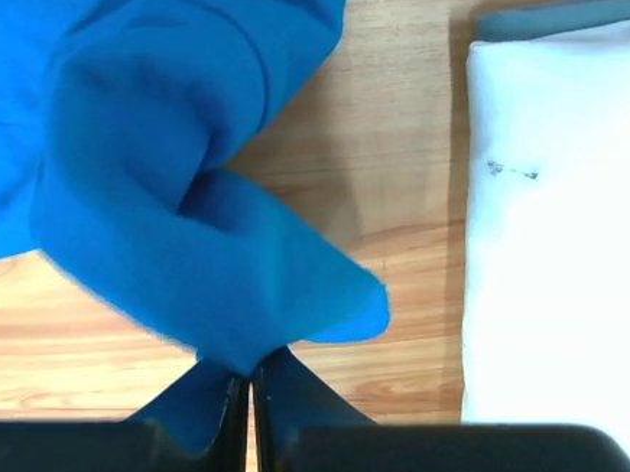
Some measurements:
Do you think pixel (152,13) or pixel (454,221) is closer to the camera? Pixel (152,13)
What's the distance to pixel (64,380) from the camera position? Approximately 26.9 cm
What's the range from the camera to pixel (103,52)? Approximately 13.6 cm
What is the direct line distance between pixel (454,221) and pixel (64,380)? Approximately 20.1 cm
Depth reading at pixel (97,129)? Approximately 12.7 cm
